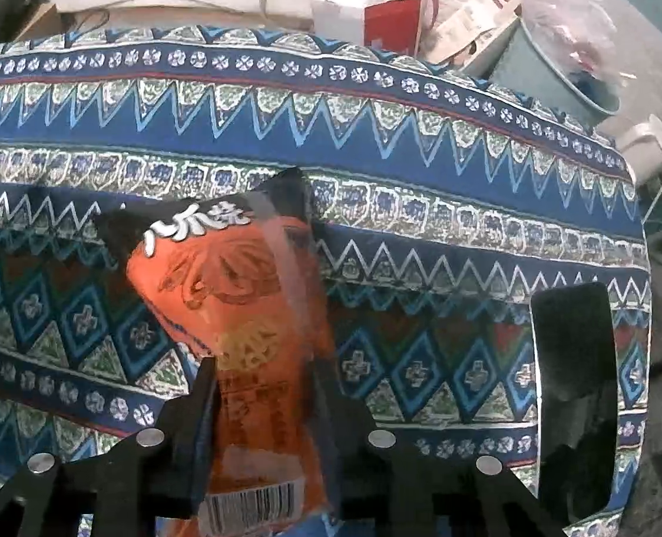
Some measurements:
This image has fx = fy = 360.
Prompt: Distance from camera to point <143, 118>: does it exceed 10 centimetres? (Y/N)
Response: Y

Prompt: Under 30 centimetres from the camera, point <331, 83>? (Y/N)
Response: Y

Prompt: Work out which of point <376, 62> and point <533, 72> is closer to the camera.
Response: Point <376, 62>

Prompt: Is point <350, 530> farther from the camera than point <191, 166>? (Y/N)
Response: N

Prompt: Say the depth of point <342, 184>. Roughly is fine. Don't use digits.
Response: Twenty centimetres

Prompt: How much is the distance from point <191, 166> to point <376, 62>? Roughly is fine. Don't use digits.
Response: Thirteen centimetres

